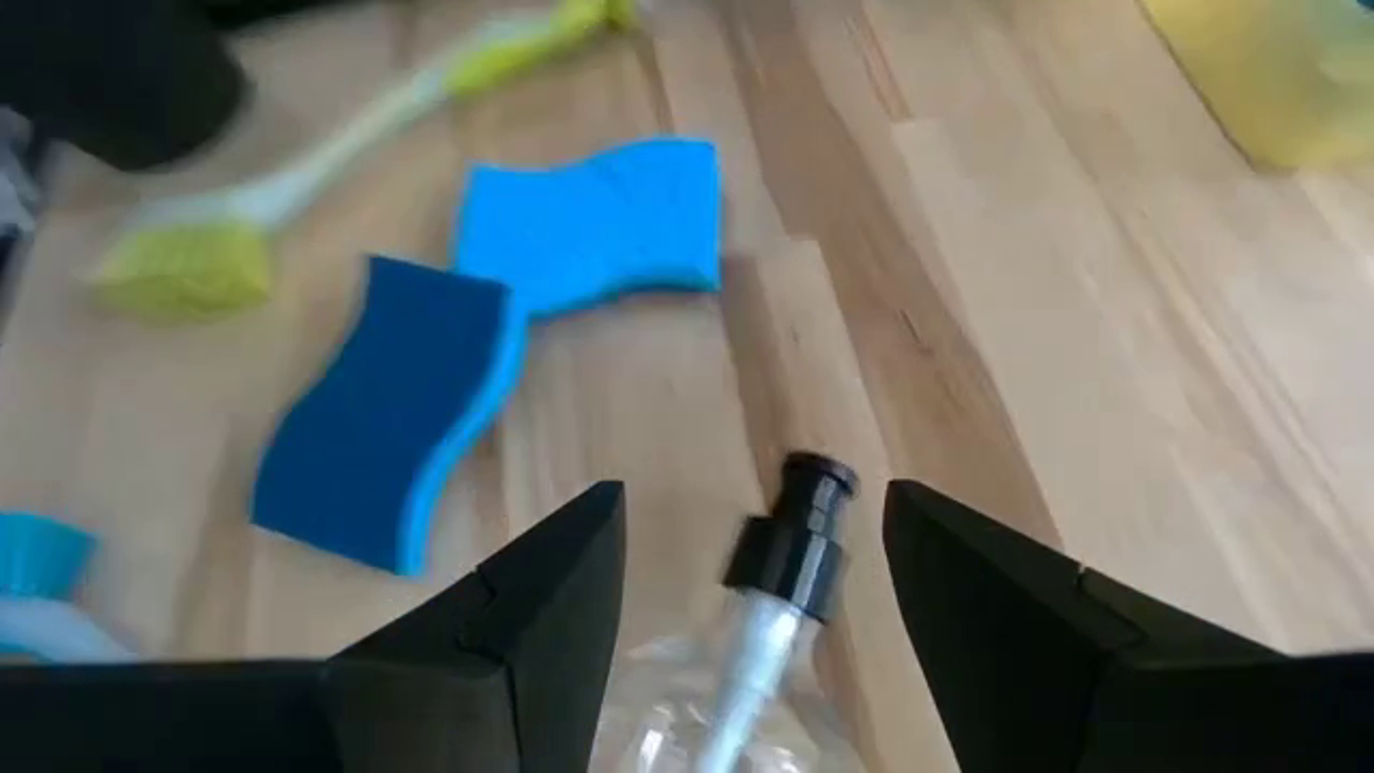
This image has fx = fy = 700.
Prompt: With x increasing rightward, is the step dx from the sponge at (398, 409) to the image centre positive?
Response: Yes.

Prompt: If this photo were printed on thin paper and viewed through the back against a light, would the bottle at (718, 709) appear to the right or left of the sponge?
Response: Left.

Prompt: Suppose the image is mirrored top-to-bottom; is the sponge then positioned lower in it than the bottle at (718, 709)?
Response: Yes.

